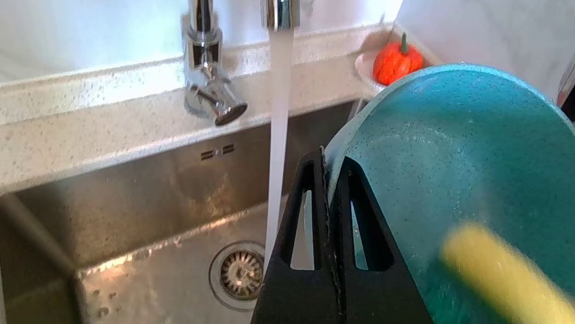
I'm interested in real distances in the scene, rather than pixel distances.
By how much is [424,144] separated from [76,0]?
0.374 metres

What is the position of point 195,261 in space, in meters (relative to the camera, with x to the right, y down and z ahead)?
(-0.147, 0.160, 0.571)

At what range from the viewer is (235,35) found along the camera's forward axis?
0.480 m

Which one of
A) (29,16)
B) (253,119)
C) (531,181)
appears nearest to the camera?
(531,181)

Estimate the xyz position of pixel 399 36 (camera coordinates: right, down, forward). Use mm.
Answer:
(182, -202, 587)

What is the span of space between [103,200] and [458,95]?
43.2 cm

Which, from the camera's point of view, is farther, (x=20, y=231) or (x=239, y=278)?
(x=239, y=278)

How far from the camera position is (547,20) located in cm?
41.2

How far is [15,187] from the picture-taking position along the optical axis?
14.63 inches

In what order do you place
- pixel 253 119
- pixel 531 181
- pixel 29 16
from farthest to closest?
pixel 253 119
pixel 29 16
pixel 531 181

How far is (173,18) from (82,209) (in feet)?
0.851

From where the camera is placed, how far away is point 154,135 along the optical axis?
439 millimetres

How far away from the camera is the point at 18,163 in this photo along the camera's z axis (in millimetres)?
386

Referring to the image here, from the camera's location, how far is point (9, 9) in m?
0.348

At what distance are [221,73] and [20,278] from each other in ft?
0.960

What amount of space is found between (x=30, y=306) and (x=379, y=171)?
14.66 inches

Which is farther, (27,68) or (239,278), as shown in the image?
(239,278)

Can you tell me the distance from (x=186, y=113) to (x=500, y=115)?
0.383 meters

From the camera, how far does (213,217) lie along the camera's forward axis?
23.78 inches

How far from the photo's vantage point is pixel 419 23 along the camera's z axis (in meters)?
0.567

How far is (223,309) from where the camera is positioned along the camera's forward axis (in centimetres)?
52.9

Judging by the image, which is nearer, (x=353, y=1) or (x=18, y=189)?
(x=18, y=189)

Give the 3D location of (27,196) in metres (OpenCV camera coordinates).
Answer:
(-0.280, 0.037, 0.386)
